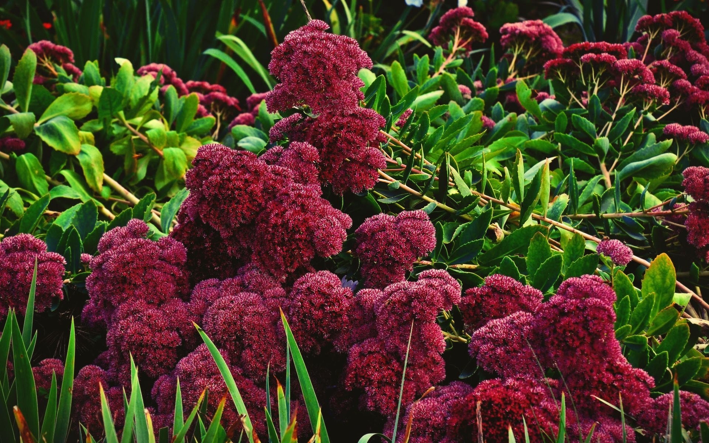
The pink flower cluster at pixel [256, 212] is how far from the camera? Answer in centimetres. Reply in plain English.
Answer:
Along the camera's viewing axis, the pink flower cluster at pixel [256, 212] is 86.3 cm out.
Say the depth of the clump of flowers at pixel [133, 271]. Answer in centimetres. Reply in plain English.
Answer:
From the viewpoint of this photo, the clump of flowers at pixel [133, 271] is 88.4 cm away.
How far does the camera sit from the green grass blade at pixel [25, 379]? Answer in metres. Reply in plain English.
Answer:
The green grass blade at pixel [25, 379] lies at roughly 0.782 m from the camera.
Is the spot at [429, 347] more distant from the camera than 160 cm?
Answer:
no
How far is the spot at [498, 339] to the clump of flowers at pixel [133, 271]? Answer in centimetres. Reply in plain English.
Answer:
The 3D distance between the spot at [498, 339] and the clump of flowers at pixel [133, 271] comes to 33.2 cm.
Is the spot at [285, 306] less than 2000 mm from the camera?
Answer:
yes
